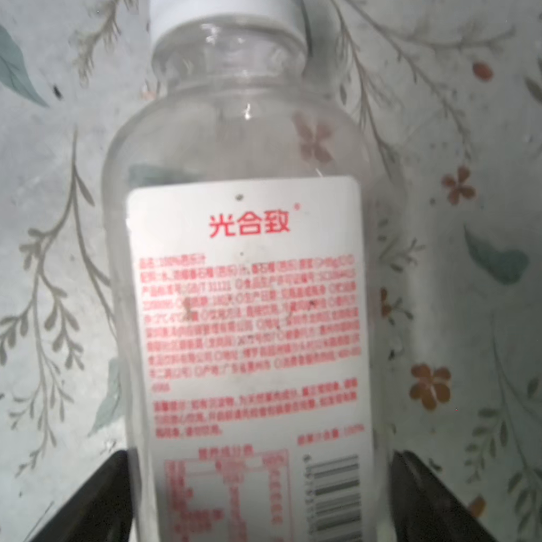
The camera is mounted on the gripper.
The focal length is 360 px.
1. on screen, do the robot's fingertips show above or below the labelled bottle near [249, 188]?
Below
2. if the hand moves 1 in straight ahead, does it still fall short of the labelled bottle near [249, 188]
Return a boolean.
False
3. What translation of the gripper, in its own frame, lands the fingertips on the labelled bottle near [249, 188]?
0.1 in to the left, 2.7 in up, 0.4 in forward
